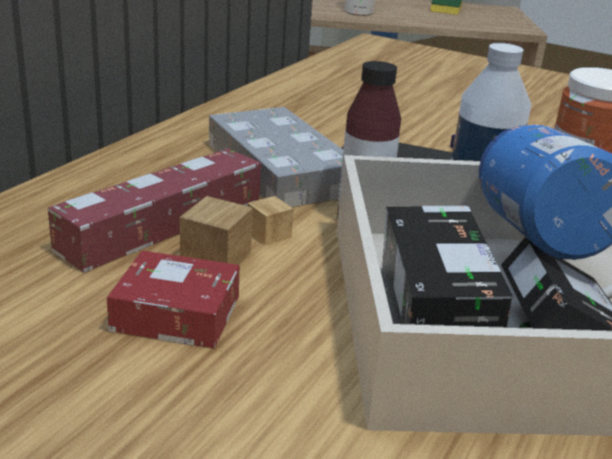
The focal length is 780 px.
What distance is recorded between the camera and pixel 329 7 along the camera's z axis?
1987 millimetres

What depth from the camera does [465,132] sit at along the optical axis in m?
0.72

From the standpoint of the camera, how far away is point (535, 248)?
580 mm

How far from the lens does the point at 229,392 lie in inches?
19.89

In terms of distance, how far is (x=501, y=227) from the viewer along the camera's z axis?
70.7cm

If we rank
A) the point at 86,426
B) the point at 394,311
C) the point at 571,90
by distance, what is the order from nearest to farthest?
the point at 86,426 → the point at 394,311 → the point at 571,90

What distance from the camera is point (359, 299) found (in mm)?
545

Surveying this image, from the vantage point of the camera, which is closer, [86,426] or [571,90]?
[86,426]

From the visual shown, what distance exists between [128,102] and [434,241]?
60.2cm

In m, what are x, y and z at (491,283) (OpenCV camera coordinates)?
(0.122, 0.036, 0.512)

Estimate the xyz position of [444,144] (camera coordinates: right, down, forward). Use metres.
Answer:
(0.164, -0.100, 0.920)

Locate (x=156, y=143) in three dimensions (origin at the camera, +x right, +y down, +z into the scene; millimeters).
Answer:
(-166, -95, 863)

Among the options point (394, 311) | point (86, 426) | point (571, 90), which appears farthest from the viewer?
point (571, 90)

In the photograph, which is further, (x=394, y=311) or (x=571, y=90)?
(x=571, y=90)

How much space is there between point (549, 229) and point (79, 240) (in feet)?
1.16

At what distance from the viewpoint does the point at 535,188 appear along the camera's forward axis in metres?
0.54

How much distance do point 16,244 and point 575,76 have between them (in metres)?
0.56

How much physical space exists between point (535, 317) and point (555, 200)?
0.08 meters

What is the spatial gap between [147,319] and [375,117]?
0.26 m

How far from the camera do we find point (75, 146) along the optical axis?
968 millimetres

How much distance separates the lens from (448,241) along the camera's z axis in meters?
0.56

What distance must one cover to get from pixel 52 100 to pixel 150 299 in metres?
0.46
